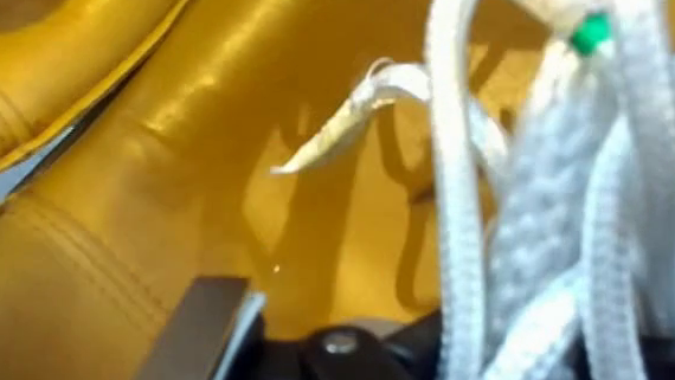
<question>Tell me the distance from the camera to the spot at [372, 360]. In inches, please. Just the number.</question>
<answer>4.7</answer>
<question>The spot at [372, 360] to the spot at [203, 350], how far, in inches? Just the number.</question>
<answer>0.9</answer>
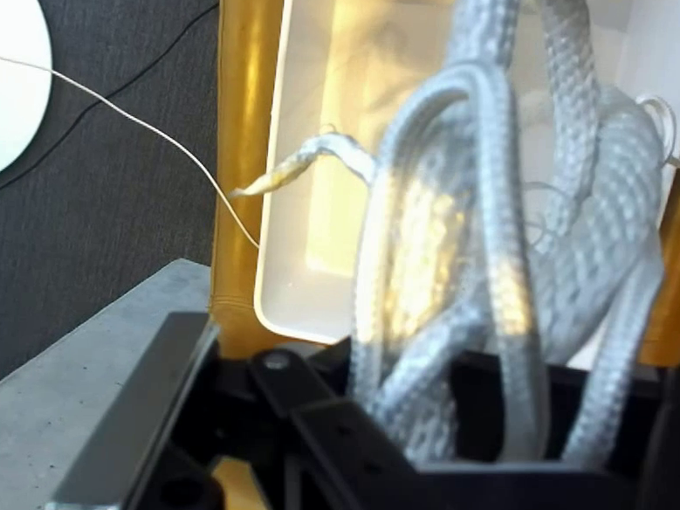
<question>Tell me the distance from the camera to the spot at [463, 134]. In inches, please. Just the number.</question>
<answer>5.8</answer>
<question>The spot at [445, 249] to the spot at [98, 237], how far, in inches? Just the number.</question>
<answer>57.5</answer>
